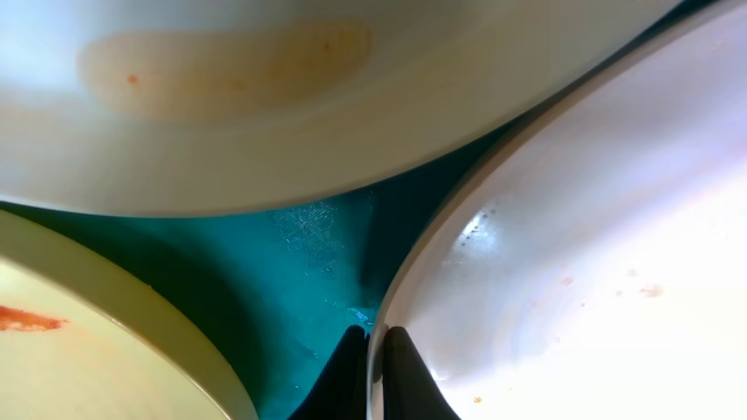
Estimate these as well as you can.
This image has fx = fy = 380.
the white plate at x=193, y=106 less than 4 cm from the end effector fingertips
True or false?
False.
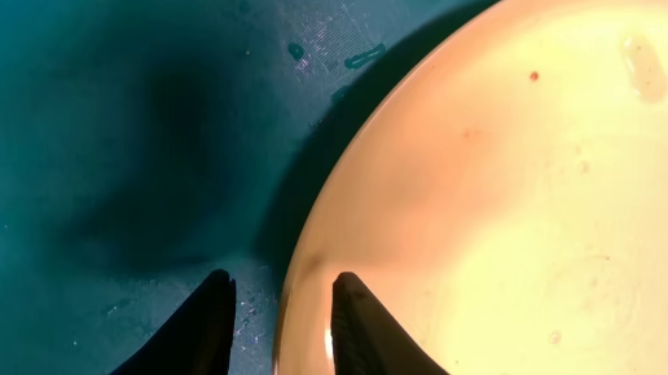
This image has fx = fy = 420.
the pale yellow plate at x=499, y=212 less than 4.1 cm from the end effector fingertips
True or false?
False.
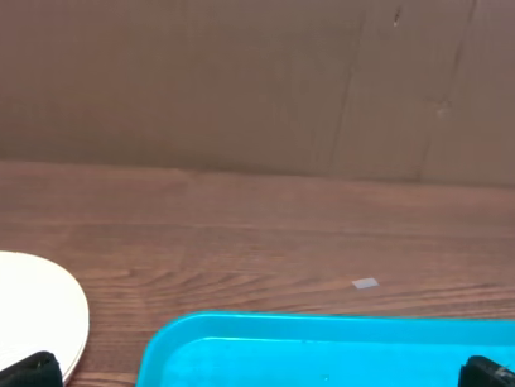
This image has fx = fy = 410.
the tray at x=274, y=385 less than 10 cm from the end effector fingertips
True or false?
False.
